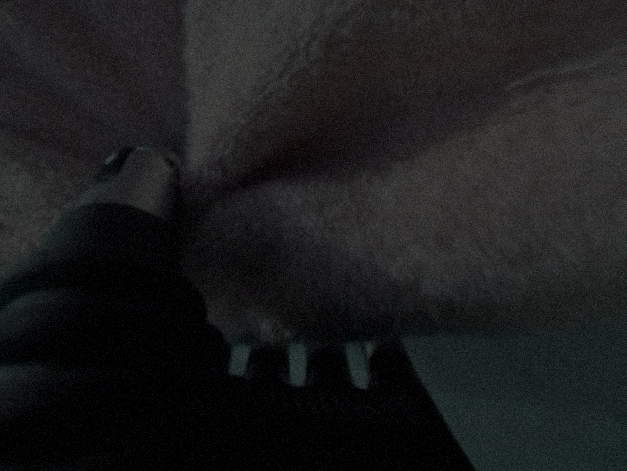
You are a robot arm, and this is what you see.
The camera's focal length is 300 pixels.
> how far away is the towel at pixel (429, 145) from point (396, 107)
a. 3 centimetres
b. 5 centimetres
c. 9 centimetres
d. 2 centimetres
d
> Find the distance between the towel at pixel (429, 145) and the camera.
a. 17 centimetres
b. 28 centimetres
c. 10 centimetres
c
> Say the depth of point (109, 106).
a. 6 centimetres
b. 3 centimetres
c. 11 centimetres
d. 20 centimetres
c
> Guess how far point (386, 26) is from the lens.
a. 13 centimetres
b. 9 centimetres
b
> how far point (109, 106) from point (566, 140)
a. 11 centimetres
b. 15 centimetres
b
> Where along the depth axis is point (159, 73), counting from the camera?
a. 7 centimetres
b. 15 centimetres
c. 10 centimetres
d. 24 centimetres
c
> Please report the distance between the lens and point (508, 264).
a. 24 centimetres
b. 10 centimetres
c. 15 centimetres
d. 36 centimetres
b
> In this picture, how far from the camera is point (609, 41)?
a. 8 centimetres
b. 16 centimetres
a
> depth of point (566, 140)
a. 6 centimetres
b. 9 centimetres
b
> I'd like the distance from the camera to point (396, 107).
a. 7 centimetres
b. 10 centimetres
b
